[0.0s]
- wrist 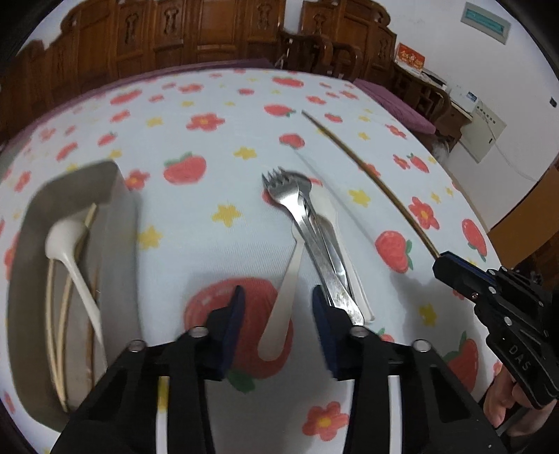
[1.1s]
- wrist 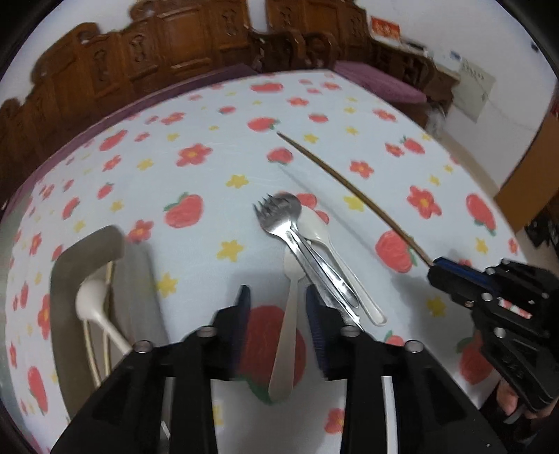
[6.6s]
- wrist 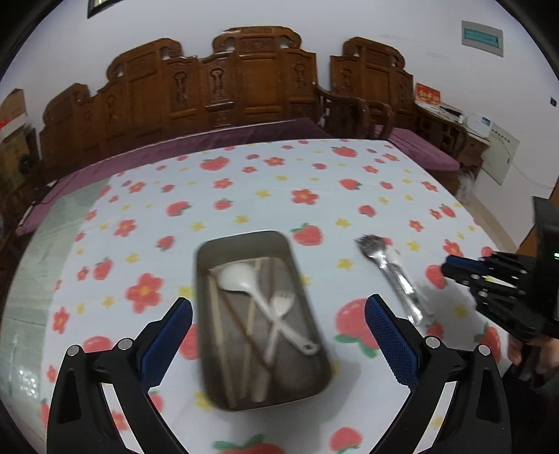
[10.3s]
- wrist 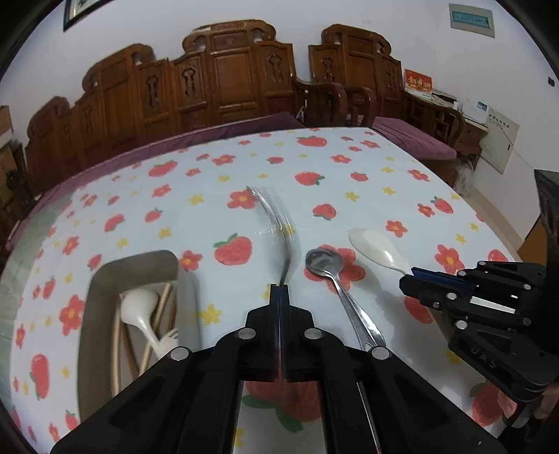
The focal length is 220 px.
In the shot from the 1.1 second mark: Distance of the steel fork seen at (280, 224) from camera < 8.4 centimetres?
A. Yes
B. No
B.
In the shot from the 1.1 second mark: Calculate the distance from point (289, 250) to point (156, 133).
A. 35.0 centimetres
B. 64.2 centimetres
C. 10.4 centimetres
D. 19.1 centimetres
A.
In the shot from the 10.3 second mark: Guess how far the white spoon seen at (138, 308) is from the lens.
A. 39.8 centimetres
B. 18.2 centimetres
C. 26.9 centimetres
B.
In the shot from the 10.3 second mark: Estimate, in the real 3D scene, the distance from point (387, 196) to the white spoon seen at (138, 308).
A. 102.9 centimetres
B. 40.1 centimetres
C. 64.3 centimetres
B.
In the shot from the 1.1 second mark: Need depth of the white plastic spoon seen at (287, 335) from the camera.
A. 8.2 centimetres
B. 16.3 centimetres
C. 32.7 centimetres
B.
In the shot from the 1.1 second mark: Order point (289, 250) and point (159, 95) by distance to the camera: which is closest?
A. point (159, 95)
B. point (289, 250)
B.
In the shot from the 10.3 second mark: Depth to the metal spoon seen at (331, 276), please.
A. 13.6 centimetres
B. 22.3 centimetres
B.
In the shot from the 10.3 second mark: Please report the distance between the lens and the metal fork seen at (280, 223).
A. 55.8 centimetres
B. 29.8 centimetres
B.
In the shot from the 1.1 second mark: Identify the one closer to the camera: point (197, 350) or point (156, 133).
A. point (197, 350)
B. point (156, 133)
A.
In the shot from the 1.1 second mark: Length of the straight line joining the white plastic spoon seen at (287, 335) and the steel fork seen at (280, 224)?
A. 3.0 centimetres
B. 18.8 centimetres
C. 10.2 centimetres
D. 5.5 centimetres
C.
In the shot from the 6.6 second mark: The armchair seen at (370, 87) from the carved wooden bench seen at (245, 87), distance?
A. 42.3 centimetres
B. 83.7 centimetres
B.
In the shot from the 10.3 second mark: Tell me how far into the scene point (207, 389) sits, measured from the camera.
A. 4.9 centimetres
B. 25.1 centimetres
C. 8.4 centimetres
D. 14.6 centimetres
A.
